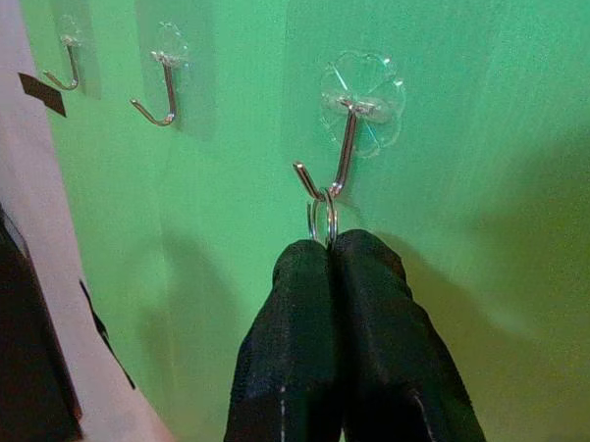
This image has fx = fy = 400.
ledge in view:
No
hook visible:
Yes
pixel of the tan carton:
Not in this picture
